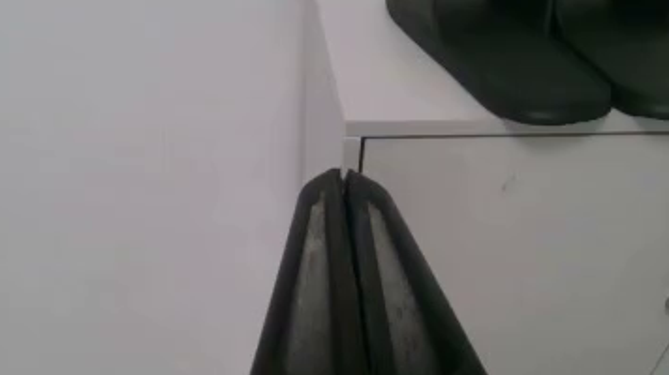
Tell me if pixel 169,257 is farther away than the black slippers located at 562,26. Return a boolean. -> True
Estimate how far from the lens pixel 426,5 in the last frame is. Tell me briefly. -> Depth: 33.4 centimetres.
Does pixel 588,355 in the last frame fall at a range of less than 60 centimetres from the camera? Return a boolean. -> True
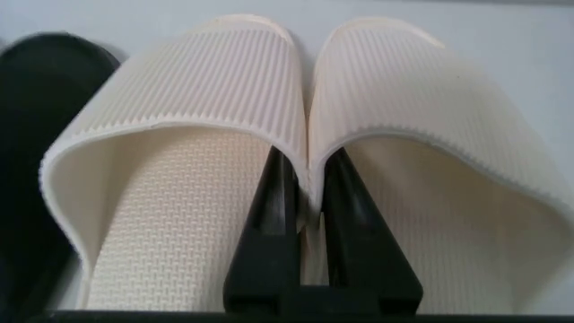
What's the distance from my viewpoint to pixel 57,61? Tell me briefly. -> Around 17.7 centimetres.
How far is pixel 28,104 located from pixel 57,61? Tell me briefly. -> It comes to 3.8 centimetres.
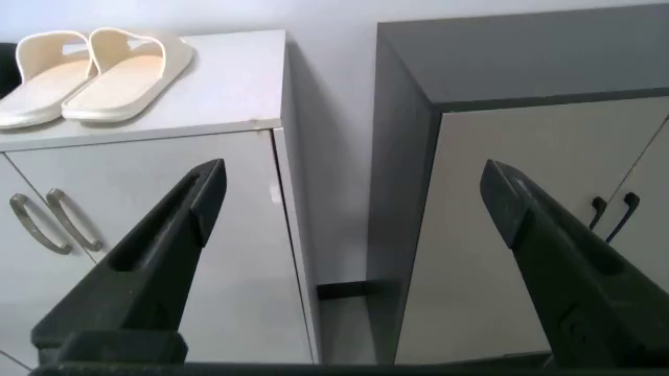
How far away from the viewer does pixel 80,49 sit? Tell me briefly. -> Depth: 47.6 centimetres.
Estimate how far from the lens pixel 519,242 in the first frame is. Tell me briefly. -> Looks like 34.0 centimetres.
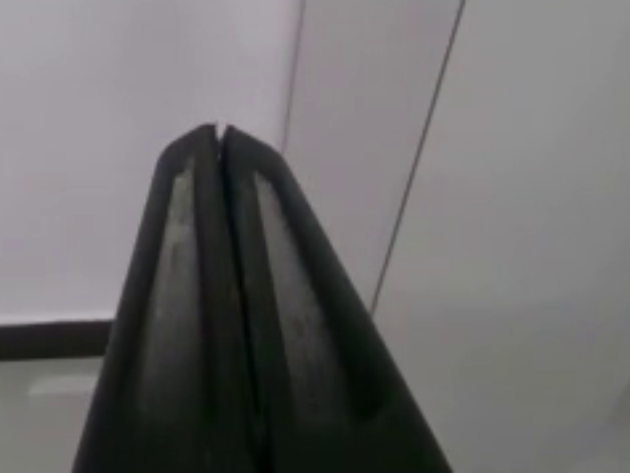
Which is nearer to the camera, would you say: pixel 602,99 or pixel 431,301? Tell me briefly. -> Pretty sure it's pixel 602,99.
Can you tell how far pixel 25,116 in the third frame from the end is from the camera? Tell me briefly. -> That's 18.9 centimetres.
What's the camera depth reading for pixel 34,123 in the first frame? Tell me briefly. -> Estimated at 53.4 centimetres.
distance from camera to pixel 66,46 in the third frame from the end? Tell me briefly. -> 17.3 centimetres, roughly.
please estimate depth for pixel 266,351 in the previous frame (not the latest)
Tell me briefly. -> Approximately 69.3 centimetres.
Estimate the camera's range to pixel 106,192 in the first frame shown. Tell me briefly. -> Around 58.5 centimetres.
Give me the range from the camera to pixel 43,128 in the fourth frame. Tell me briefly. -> Estimated at 71.1 centimetres.
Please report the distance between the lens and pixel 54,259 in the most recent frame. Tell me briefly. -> Estimated at 83.2 centimetres.
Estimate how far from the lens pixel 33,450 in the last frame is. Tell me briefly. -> I'd say 87.5 centimetres.
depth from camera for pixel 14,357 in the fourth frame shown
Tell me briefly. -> Looks like 91.5 centimetres.
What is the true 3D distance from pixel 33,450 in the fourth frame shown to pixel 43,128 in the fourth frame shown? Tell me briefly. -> approx 36.3 centimetres
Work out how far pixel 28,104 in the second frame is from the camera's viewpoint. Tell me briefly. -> The camera is 18.7 centimetres from pixel 28,104 in the second frame.
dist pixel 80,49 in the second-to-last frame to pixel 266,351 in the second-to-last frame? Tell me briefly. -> approx 61.2 centimetres
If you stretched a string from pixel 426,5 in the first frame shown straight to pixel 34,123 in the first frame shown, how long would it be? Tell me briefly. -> About 37.9 centimetres.
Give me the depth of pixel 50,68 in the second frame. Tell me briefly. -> 17.8 centimetres.
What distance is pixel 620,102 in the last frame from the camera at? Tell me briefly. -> Pixel 620,102 in the last frame sits about 48.0 centimetres away.
